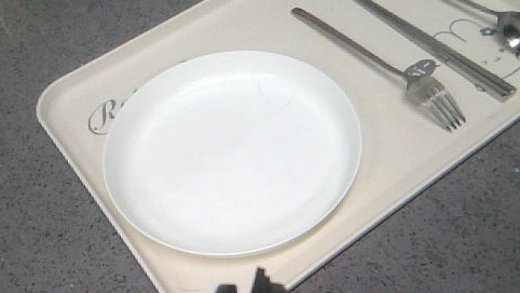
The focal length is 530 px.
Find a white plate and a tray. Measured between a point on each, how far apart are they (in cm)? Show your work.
White plate: pixel (232, 154), depth ≈ 38.9 cm
Tray: pixel (407, 151), depth ≈ 37.6 cm
Difference across the image ≈ 12.5 cm
Depth difference = 38.9 - 37.6 = 1.3 cm
Straight-line distance = √(difference across the image² + depth difference²) = √(12.5² + 1.3²) = 12.6 cm
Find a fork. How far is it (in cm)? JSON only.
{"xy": [426, 92], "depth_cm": 38.5}
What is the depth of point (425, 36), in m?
0.438
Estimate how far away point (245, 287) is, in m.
0.332
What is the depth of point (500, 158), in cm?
36.7
